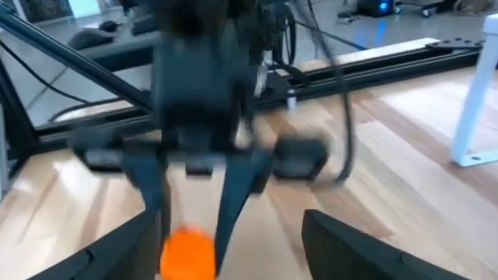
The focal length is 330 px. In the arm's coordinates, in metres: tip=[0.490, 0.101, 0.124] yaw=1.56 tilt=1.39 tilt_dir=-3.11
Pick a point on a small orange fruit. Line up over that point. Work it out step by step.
Small orange fruit: pixel (186, 260)
Going straight down, the gripper lands: below the image
Gap right in the image ≈ -0.034 m
Gap up in the image ≈ 0.052 m
Image right, in the arm's axes = (cos(yaw), sin(yaw)) = (cos(1.56), sin(1.56)) = (0.011, 1.000)
Image up, in the arm's axes = (-sin(yaw), cos(yaw)) = (-1.000, 0.011)
Move = gap right · image right + gap up · image up = -0.034 · (0.011, 1.000) + 0.052 · (-1.000, 0.011) = (-0.052, -0.033) m
Target = tip + move = (0.490, 0.101) + (-0.052, -0.033) = (0.438, 0.068) m
Length of the move = √((-0.052)² + (-0.033)²) = 0.062 m
Lined up before moving (within 0.02 m)? 0.062 ≥ 0.02, so no
